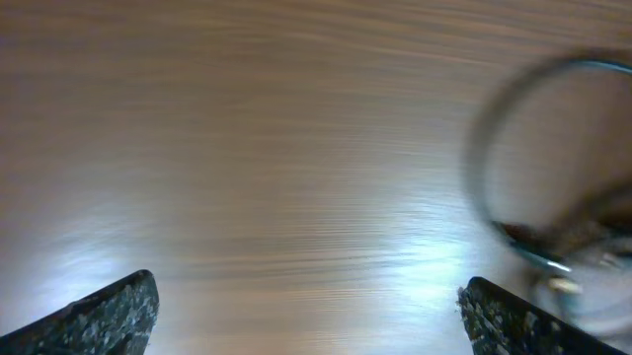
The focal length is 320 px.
Quick one: depth of point (319,128) in inches?
Answer:
8.0 inches
Tell me the distance from the viewpoint to point (251,137). Report lengths in inches.
Answer:
7.9 inches
How much more distant from the viewpoint is point (413,248) than point (115,42) in inches?
Answer:
3.1 inches
